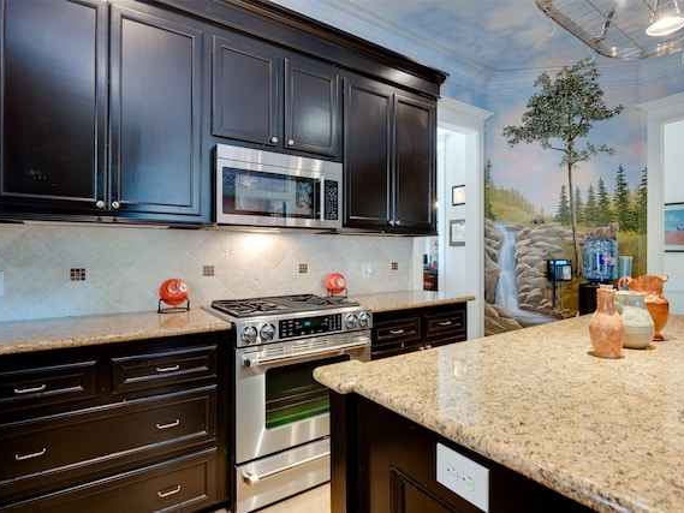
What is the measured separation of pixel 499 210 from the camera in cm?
400

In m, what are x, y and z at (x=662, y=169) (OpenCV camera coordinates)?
(2.97, -0.80, 3.53)

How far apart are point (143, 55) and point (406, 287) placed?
2.52m

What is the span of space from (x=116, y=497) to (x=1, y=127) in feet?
5.38

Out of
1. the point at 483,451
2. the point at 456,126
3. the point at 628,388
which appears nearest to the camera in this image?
the point at 483,451

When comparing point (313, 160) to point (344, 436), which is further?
point (313, 160)

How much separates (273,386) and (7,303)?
1.35 m

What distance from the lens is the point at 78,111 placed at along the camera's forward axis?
187cm

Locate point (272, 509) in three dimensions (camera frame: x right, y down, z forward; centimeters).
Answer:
(-36, 132, 208)

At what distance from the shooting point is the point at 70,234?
84.8 inches

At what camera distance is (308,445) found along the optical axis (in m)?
2.22

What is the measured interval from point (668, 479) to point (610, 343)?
746 mm

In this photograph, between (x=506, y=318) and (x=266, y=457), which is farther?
(x=506, y=318)

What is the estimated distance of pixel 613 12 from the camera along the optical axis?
1.52 metres

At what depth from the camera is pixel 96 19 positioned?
6.20ft

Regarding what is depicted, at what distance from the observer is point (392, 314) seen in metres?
2.60

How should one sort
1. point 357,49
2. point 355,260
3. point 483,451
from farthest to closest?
1. point 355,260
2. point 357,49
3. point 483,451

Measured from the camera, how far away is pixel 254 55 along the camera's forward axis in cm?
231

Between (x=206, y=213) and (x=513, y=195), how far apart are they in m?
3.08

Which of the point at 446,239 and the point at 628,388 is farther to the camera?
the point at 446,239

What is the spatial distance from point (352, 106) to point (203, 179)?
116 cm

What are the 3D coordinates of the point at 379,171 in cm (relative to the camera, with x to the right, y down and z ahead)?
(27, -62, 286)

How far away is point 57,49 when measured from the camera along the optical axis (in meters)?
1.82
